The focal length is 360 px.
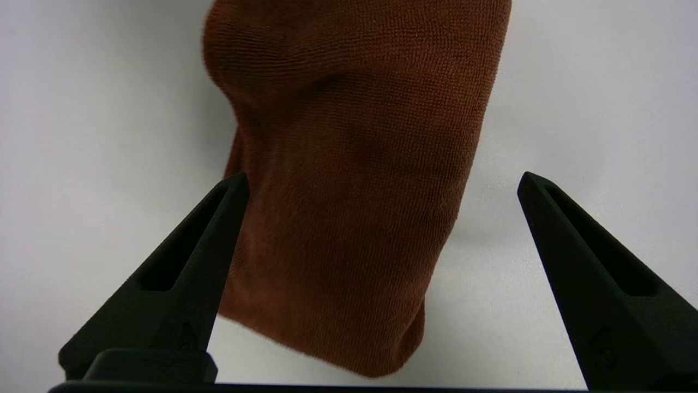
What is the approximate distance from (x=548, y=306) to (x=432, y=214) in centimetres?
10.9

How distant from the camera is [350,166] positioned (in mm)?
133

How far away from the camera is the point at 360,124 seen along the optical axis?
128 millimetres

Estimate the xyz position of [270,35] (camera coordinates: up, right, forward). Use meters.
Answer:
(0.058, -0.029, 0.125)

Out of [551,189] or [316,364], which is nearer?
[551,189]

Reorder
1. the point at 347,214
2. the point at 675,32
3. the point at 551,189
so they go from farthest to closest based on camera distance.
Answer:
the point at 675,32 → the point at 347,214 → the point at 551,189

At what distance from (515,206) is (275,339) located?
0.13 metres

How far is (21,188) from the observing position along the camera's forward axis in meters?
0.18

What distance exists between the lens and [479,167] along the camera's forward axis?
0.18 meters

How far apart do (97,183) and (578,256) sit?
21.2 centimetres

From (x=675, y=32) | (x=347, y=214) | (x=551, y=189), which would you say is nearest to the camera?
(x=551, y=189)

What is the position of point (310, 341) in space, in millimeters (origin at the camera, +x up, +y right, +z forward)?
(-60, -18, 148)

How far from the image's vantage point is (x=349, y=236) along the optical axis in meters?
0.14

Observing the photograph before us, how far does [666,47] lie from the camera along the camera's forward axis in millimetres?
170

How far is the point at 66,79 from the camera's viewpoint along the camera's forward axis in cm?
17.5

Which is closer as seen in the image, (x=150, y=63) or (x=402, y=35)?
(x=402, y=35)

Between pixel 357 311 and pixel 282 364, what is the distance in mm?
83

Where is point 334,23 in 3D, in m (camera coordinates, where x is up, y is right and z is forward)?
(0.060, -0.006, 0.121)

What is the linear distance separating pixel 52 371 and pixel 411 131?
9.28 inches

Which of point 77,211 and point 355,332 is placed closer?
point 355,332

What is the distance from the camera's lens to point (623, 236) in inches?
7.19

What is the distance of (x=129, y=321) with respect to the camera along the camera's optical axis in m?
0.07

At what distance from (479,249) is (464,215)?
0.02 meters
